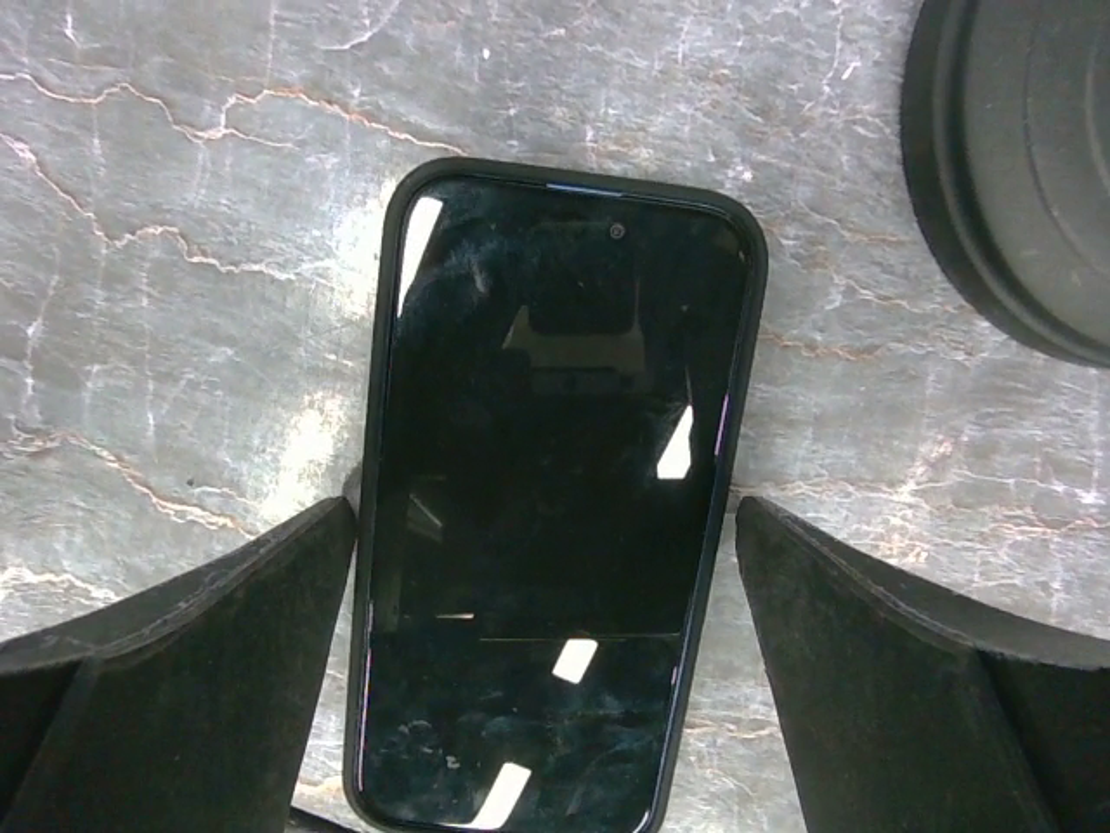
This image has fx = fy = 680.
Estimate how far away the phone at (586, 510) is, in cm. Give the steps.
Real size ≈ 7.6 cm
Endpoints: (363, 486), (718, 525)
Apparent size = √((718 − 363)² + (525 − 486)²) = 357 px
Distance = focal length × real size ÷ apparent size = 680 × 7.6 ÷ 357 = 14.5 cm
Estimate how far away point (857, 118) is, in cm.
13.7
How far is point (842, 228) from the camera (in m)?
0.14
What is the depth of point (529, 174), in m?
0.13
